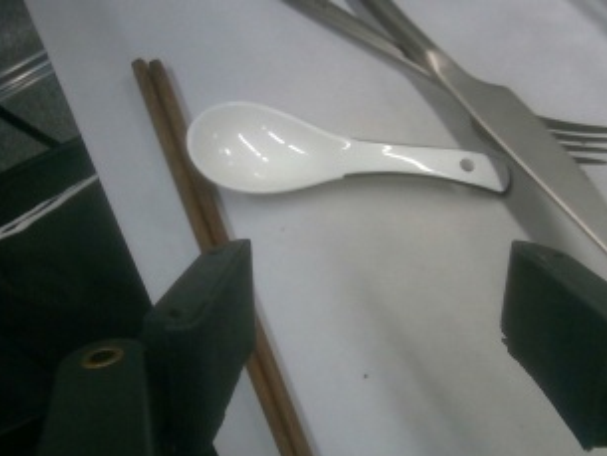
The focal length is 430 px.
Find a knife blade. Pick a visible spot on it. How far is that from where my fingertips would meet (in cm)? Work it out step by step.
Where the fingertips would meet: pixel (374, 265), depth ~ 11.2 cm
Knife blade: pixel (534, 150), depth ~ 16.8 cm
Forward = object depth - fingertip depth = 16.8 - 11.2 = 5.6 cm
Right of the fingertips ~ 6.7 cm
Down from the fingertips ~ -4.1 cm
Total distance = sqrt(forward**2 + right**2 + down**2) = sqrt(5.6**2 + 6.7**2 + (-4.1)**2) = 9.6 cm
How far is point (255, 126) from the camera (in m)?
0.188
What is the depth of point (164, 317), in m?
0.069
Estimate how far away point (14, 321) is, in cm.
22.6
